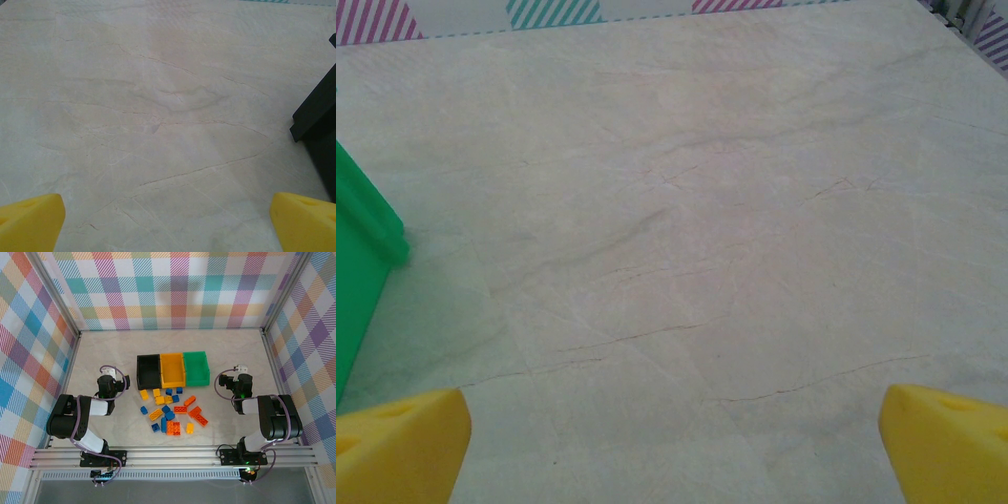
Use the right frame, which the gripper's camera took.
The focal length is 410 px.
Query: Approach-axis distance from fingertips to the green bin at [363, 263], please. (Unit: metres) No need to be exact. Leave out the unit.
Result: 0.09
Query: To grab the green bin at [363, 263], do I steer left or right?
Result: left
